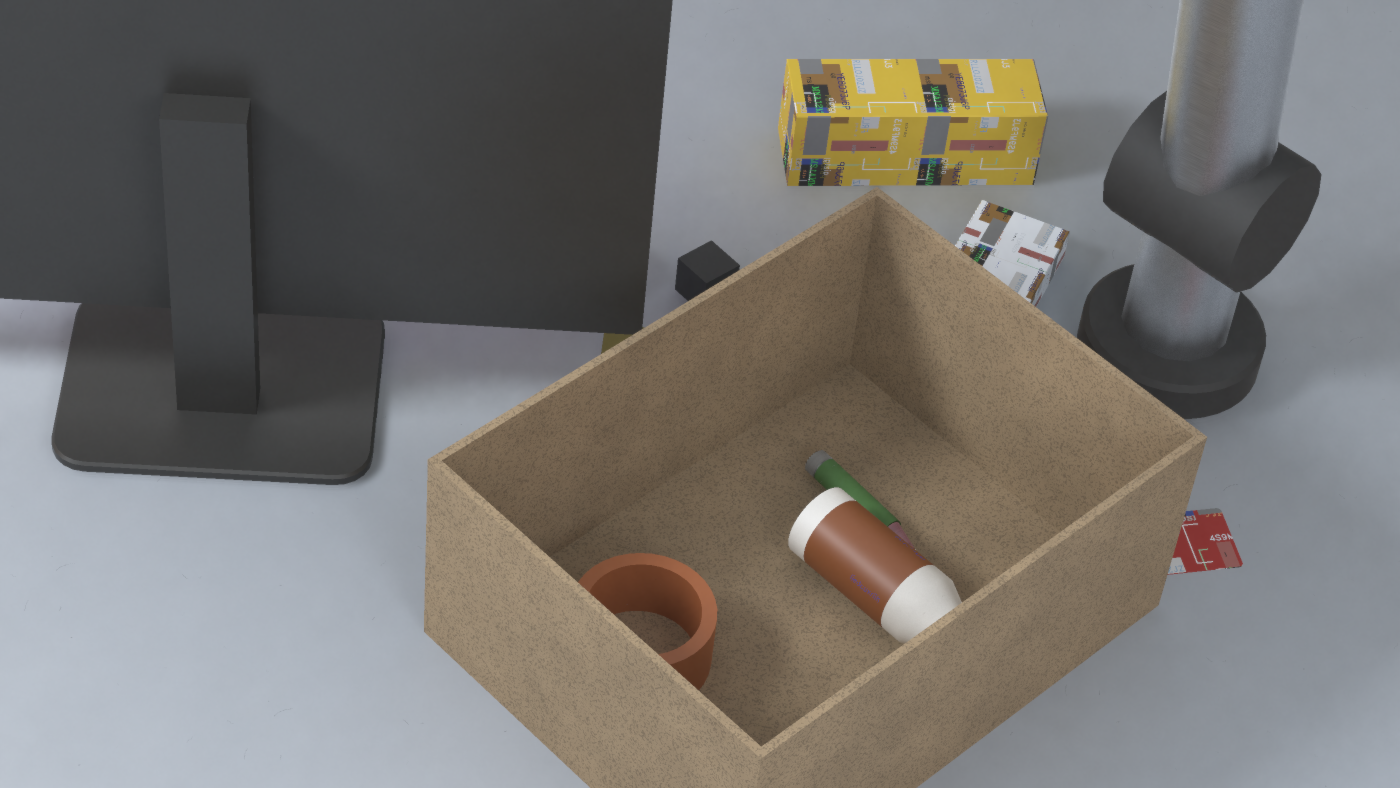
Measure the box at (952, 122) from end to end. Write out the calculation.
Real size ≈ 20.2 cm
Endpoints: (779, 122), (1046, 122)
Apparent size = 1046 − 779 = 267 px
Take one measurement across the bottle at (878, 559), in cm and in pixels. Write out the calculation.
Real size ≈ 5.2 cm
Endpoints: (847, 597), (898, 536)
Apparent size = √((898 − 847)² + (597 − 536)²) = 80 px
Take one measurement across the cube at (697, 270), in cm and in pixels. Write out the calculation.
Real size ≈ 4.3 cm
Endpoints: (675, 284), (726, 253)
Apparent size = √((726 − 675)² + (284 − 253)²) = 60 px
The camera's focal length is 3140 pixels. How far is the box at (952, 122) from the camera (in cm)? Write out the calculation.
Distance = focal length × real size / apparent size = 3140 × 20.2 / 267 = 237.6 cm
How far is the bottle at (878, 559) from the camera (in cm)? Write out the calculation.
Distance = focal length × real size / apparent size = 3140 × 5.2 / 80 = 204.1 cm
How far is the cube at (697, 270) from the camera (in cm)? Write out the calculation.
Distance = focal length × real size / apparent size = 3140 × 4.3 / 60 = 225.0 cm
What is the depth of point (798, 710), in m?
2.05
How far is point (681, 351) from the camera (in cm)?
208.7
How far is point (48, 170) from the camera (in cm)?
205.4
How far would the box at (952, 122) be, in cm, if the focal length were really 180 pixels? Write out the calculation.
Distance = focal length × real size / apparent size = 180 × 20.2 / 267 = 13.6 cm
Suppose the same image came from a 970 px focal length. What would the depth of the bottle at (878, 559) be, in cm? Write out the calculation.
Distance = focal length × real size / apparent size = 970 × 5.2 / 80 = 63.0 cm
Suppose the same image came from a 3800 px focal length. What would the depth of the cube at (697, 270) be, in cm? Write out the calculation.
Distance = focal length × real size / apparent size = 3800 × 4.3 / 60 = 272.3 cm
